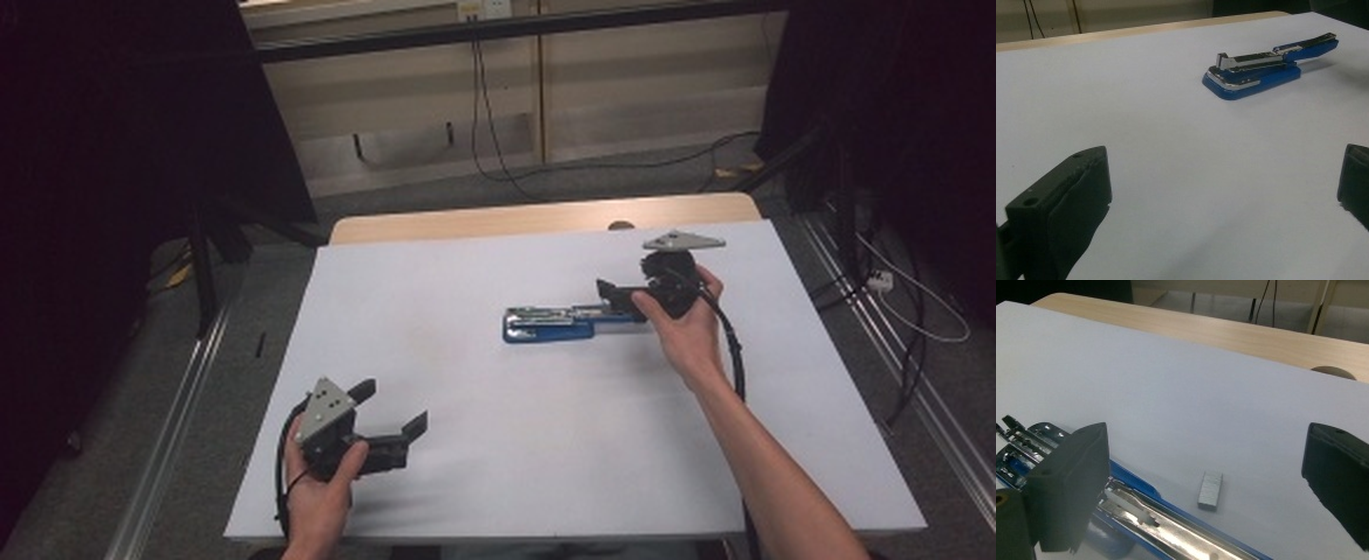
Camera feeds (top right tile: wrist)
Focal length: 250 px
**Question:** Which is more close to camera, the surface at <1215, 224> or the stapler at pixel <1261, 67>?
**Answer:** surface at <1215, 224>

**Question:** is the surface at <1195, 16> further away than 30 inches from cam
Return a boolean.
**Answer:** true

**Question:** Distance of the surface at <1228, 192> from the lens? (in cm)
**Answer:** 18.8

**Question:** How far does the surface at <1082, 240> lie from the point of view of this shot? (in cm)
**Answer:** 7.6

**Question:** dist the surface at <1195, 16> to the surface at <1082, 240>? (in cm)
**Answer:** 188.1

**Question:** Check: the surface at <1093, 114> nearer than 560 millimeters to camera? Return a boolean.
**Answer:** true

